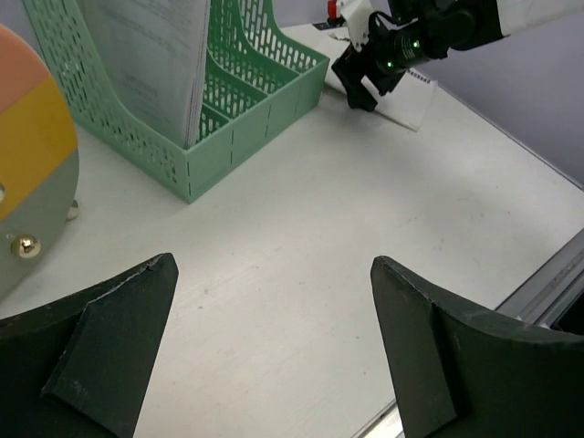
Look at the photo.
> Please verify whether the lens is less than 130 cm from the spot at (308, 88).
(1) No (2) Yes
(2)
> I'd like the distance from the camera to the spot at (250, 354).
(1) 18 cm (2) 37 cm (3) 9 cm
(2)
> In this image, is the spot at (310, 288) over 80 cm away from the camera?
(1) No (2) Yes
(1)
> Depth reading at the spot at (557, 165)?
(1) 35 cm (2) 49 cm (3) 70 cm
(3)
